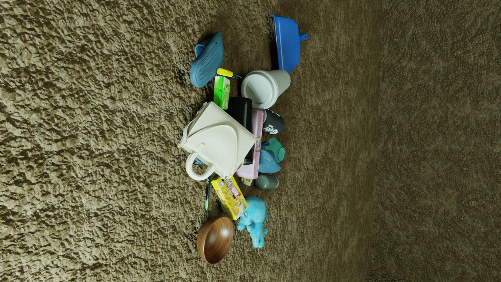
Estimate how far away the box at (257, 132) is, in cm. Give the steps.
Opposite edges: (262, 110), (245, 178)
Actual span across the line of sight ≈ 23.6 cm
Apparent span = √((262 - 245)² + (178 - 110)²) = 70 px
Focal length ≈ 360 px
Distance = focal length × actual span / apparent span = 360 × 23.6 / 70 = 121.4 cm
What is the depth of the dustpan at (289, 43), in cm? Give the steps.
Opposite edges: (280, 16), (289, 73)
Actual span across the line of sight ≈ 22.5 cm
Apparent span = √((289 - 280)² + (73 - 16)²) = 58 px
Distance = focal length × actual span / apparent span = 360 × 22.5 / 58 = 139.7 cm
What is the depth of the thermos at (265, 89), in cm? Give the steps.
Opposite edges: (241, 85), (290, 85)
Actual span across the line of sight ≈ 17.0 cm
Apparent span = 290 - 241 = 49 px
Distance = focal length × actual span / apparent span = 360 × 17.0 / 49 = 124.9 cm
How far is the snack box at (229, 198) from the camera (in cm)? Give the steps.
Opposite edges: (217, 176), (239, 217)
Actual span across the line of sight ≈ 15.0 cm
Apparent span = √((239 - 217)² + (217 - 176)²) = 47 px
Distance = focal length × actual span / apparent span = 360 × 15.0 / 47 = 114.9 cm
